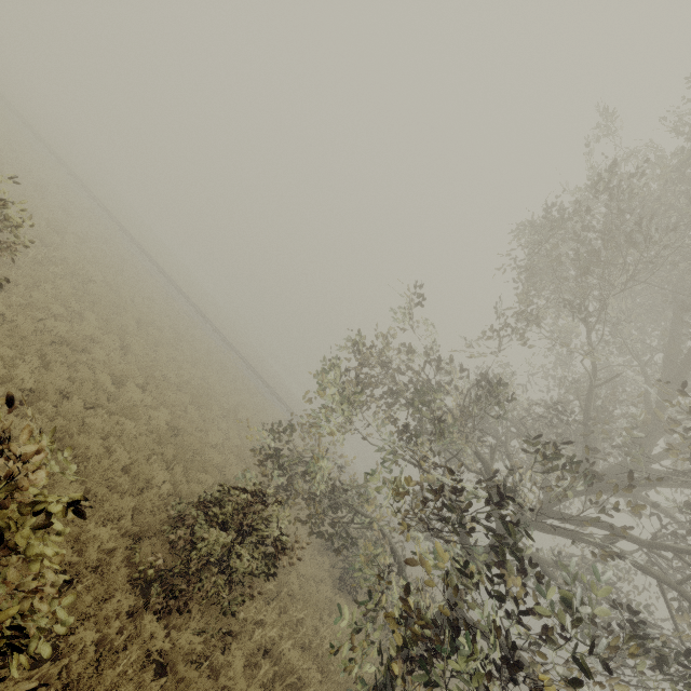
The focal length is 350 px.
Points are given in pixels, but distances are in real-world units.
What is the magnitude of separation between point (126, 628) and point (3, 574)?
411 cm

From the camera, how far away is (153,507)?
7676 millimetres

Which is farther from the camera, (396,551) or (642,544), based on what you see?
(396,551)

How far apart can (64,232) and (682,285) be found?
2464 centimetres

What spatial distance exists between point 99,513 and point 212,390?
1221 centimetres

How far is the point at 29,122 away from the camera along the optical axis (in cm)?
3025

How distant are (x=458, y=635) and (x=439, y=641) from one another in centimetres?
28

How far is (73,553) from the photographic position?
5.60 meters

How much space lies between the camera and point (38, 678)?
4.29 metres

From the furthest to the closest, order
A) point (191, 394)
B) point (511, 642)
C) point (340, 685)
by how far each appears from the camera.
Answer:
point (191, 394), point (340, 685), point (511, 642)

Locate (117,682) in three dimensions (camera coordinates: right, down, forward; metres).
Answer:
(-2.94, 4.35, 4.45)

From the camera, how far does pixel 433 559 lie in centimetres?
595

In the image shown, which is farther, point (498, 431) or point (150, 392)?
point (498, 431)

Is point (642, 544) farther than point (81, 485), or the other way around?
point (642, 544)

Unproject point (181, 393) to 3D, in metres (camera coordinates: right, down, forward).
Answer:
(-6.85, 2.01, 14.48)

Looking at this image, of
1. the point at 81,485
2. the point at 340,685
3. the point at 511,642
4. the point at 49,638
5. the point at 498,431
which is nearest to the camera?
the point at 511,642

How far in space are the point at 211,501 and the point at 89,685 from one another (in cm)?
355

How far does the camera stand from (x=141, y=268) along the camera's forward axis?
83.7 ft

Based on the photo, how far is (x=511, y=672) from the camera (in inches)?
147

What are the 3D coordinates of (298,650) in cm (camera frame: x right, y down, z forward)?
(-109, 711, 805)
